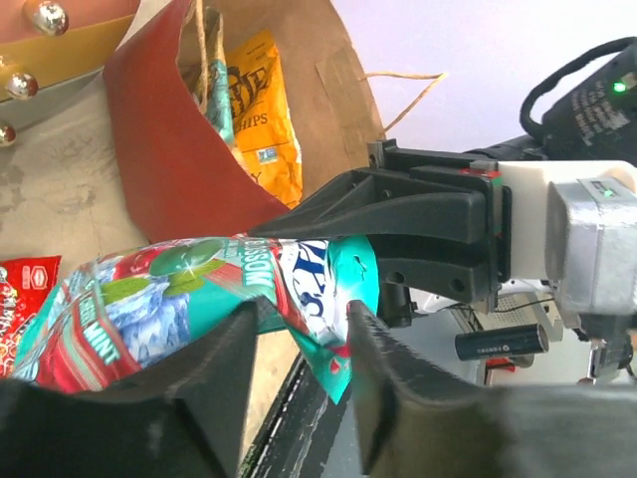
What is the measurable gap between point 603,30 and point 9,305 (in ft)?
2.71

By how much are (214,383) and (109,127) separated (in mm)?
477

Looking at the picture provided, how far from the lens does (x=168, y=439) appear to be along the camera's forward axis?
7.6 cm

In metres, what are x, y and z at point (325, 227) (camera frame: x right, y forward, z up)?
(0.001, 0.191, 0.007)

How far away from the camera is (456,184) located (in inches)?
7.05

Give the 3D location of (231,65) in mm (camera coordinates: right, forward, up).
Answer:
(-121, 503, 232)

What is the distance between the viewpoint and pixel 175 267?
0.495 feet

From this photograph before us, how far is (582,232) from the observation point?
128 mm

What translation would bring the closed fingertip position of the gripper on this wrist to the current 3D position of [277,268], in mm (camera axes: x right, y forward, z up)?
(-10, 8, 14)

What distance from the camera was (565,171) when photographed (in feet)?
0.53

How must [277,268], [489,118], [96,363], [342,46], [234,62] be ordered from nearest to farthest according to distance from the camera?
[96,363] < [277,268] < [342,46] < [234,62] < [489,118]

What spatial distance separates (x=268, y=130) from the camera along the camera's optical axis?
0.48 metres

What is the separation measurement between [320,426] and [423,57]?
651mm

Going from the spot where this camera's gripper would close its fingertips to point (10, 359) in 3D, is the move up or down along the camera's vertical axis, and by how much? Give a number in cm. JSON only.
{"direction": "down", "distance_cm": 7.3}

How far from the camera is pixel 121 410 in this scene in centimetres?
6.1

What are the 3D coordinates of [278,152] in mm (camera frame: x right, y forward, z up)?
(-57, 485, 112)

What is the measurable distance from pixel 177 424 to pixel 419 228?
13.6 cm

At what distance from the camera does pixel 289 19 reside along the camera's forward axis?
44.7 cm

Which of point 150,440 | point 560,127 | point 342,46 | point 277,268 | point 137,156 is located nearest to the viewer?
point 150,440

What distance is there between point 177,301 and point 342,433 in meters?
0.57

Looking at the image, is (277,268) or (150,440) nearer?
(150,440)

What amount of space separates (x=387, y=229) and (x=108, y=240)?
367 mm

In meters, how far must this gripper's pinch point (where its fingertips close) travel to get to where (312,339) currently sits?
0.01

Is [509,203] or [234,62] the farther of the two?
[234,62]

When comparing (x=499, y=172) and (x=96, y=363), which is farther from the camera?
(x=499, y=172)

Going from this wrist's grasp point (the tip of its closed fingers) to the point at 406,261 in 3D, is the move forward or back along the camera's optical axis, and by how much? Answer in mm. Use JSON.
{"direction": "forward", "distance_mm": 50}

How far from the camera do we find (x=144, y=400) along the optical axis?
0.223 ft
